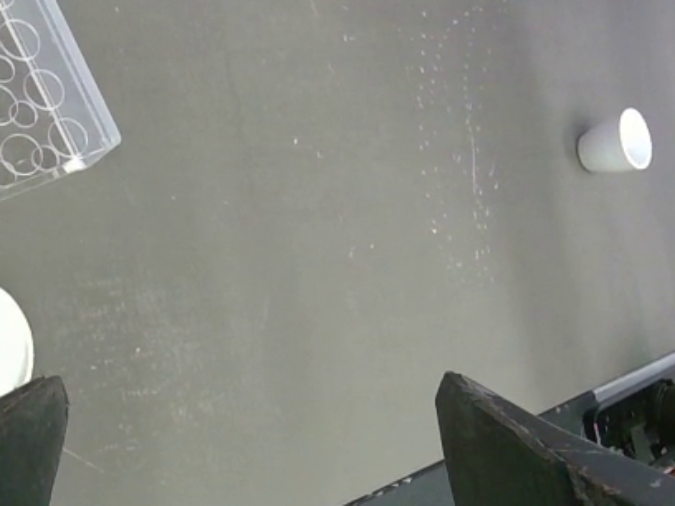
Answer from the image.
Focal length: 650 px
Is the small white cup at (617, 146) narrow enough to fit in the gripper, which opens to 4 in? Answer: Yes
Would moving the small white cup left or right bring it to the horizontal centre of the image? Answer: left
